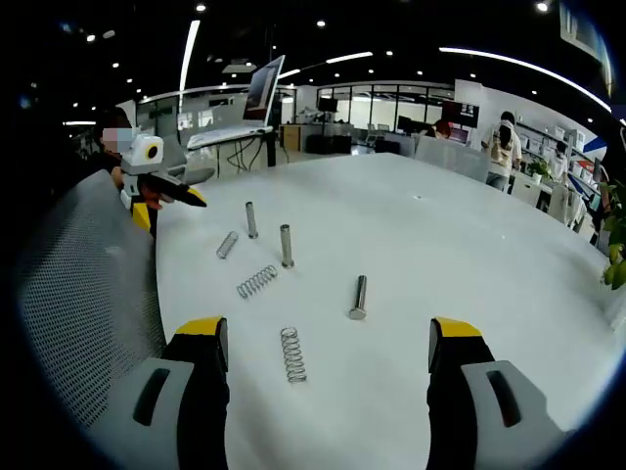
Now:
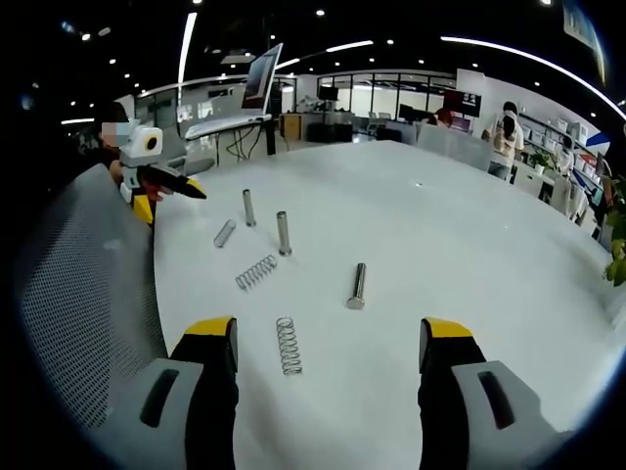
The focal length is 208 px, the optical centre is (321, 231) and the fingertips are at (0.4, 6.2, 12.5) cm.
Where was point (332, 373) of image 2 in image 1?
[335, 381]
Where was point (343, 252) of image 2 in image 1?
[344, 264]
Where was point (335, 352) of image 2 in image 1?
[339, 361]
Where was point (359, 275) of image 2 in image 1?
[360, 287]
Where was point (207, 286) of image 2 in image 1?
[210, 295]
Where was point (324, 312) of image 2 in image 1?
[326, 323]
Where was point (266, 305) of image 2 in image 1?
[269, 314]
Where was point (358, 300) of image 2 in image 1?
[360, 311]
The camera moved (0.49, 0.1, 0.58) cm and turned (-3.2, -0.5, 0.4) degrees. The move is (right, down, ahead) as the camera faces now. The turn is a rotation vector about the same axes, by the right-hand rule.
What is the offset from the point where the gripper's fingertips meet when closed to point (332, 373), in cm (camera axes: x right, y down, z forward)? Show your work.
In image 1: (335, 381)
Lens distortion: too large to triangulate
Depth by eye: about 13.7 cm
Right of the camera: about 0.9 cm
Down from the camera: about 11.3 cm
Offset = (right, down, depth) - fingertips = (0.9, 11.3, 13.7) - (0.4, 6.2, 12.5) = (0.5, 5.1, 1.2) cm
Between the fingers? no
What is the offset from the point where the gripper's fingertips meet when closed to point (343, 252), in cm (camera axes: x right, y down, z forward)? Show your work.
In image 1: (344, 264)
Lens distortion: small
With the camera's turn undone = (344, 264) rotated by (3.2, 0.5, -0.4) degrees = (346, 252)
Parallax in x = 346 - 343 = 3 px, too small to triangulate
Depth by eye: about 26.6 cm
Right of the camera = (x - centre x) * depth / focal length = (343 - 321) * 26.6 / 208 = 2.8 cm
Down from the camera = (y - centre y) * depth / focal length = (252 - 231) * 26.6 / 208 = 2.7 cm
Offset = (right, down, depth) - fingertips = (2.8, 2.7, 26.6) - (0.4, 6.2, 12.5) = (2.4, -3.5, 14.1) cm
Between the fingers? no
